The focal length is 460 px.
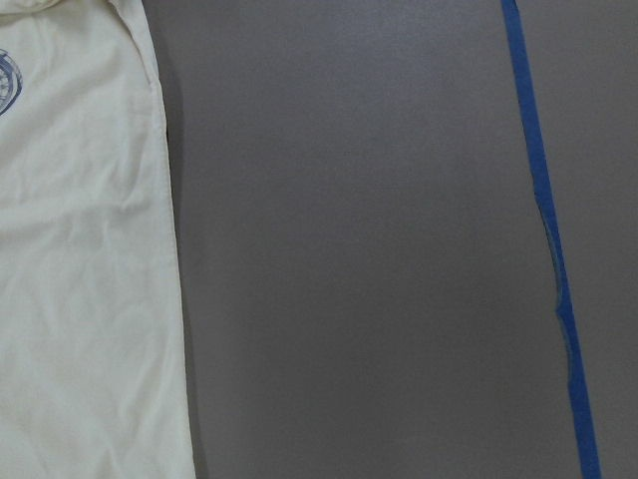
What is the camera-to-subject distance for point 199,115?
0.964 ft

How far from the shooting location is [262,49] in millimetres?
297

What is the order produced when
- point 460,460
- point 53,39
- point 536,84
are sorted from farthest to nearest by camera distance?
point 53,39, point 536,84, point 460,460

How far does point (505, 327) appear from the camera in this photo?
0.259 m

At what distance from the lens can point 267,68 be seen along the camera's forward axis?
0.294 metres

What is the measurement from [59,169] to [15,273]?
70 millimetres

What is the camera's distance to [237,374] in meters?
0.267

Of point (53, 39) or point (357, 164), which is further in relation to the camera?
point (53, 39)

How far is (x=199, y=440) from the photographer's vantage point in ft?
0.863

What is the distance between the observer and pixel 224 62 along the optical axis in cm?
29.8

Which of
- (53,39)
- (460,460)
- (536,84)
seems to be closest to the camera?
(460,460)

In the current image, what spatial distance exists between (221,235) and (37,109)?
0.491 feet

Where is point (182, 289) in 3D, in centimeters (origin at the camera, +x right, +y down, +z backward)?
(-8.3, 3.1, -27.8)

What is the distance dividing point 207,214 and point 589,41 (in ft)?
0.839

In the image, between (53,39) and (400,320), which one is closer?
(400,320)

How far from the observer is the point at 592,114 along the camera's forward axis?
0.273 metres

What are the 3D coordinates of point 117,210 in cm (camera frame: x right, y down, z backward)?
(-12.6, -1.7, -28.6)

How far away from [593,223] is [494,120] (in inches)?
3.23

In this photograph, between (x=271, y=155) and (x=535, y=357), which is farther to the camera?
(x=271, y=155)

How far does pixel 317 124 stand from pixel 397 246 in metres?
0.091

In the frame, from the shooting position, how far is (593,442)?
247 mm

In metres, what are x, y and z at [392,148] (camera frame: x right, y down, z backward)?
(0.044, -0.055, -0.280)

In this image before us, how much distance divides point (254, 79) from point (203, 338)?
0.539 feet
